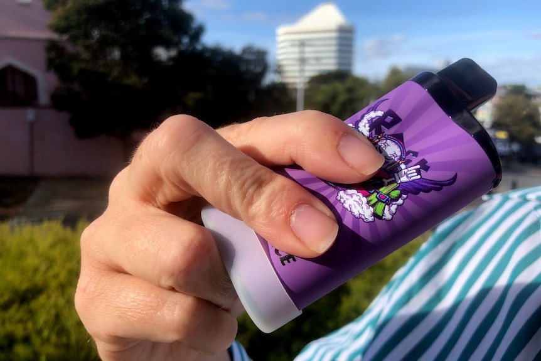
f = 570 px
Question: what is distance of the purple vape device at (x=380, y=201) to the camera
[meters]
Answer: 0.157 m

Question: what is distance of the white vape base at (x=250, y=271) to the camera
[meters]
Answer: 0.157 m

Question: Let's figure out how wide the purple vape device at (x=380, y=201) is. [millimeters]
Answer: 37 mm

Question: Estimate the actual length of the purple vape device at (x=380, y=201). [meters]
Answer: 0.091 m

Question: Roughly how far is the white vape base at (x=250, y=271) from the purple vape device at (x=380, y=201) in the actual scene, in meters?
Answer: 0.040 m

